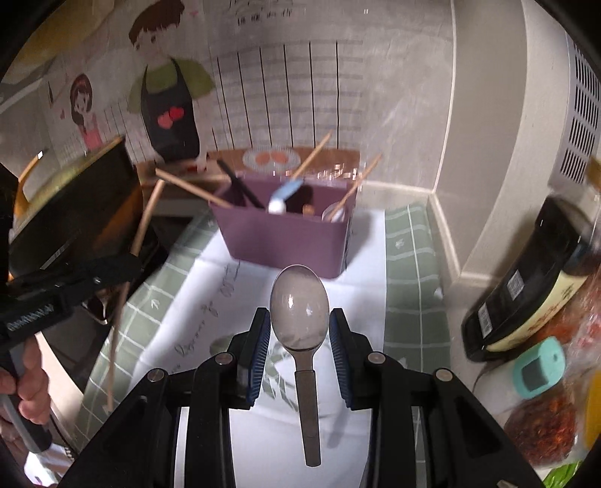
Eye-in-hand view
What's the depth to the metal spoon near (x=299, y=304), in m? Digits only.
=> 0.12
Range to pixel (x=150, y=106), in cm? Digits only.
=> 36
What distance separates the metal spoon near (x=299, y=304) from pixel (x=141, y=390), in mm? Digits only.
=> 85
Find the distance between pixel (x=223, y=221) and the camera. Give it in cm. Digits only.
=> 30
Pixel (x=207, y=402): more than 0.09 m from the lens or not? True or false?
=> False.
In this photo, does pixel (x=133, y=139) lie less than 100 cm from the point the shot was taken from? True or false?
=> True.
